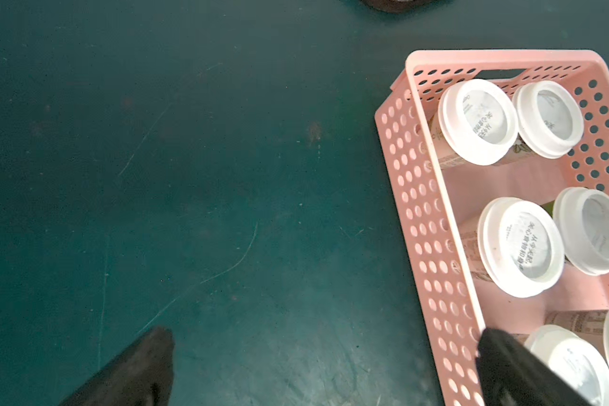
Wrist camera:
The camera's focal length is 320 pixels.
What is the separation between the fingertips and the pink basket at (437,198)? (in mm)
About 175 mm from the pink basket at (437,198).
What's the distance from the claw tips to the yogurt lid at (551,124)? (in mm)
Close to 307 mm.
Relative to my gripper, is the white-lidded yogurt cup at (475,120) on the left or the right?
It's right for the white-lidded yogurt cup at (475,120).
What distance along the pointing axis separates the jaws from the white-lidded yogurt cup at (475,120)? (in mm)
201 mm more.
